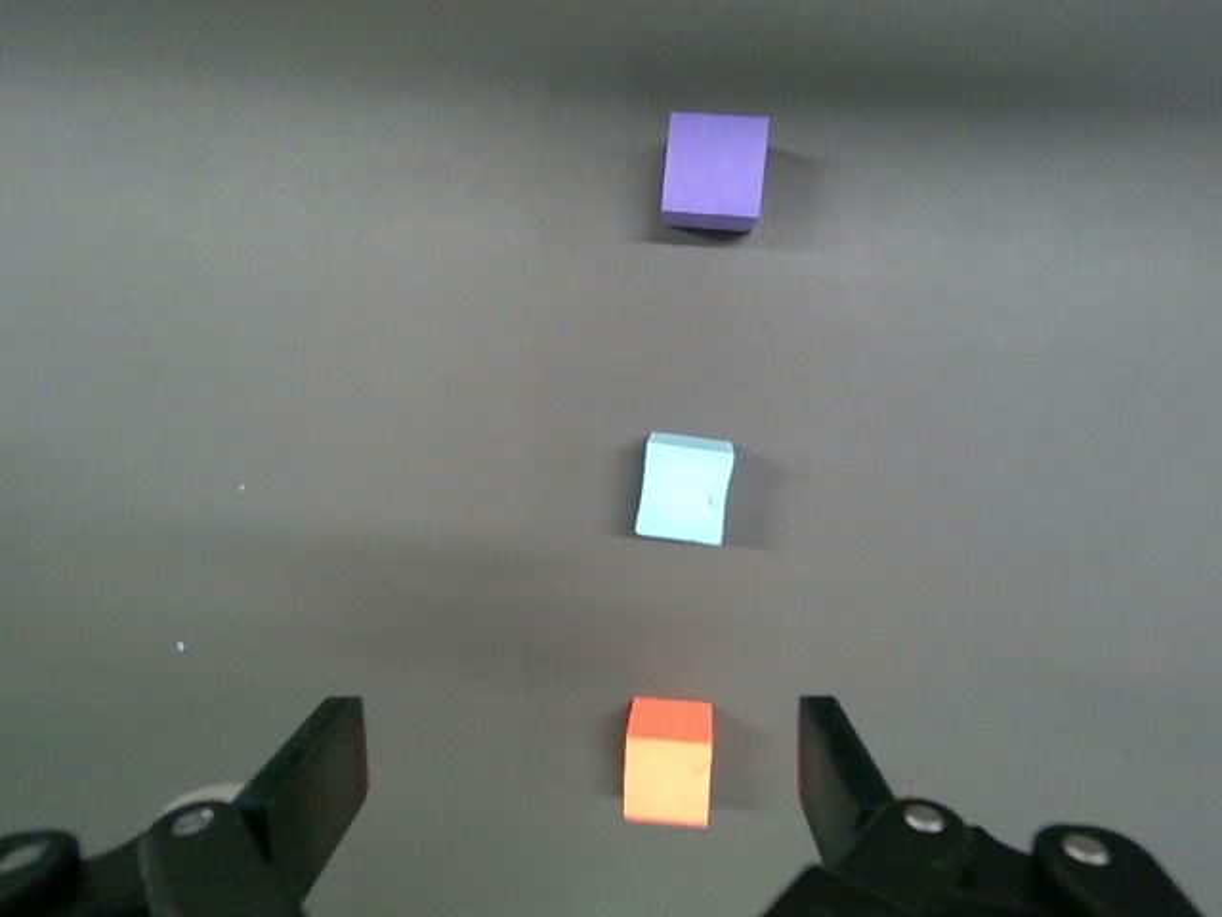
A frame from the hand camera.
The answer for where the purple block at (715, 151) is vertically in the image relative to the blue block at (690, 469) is up.
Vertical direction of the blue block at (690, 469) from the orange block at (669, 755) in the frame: up
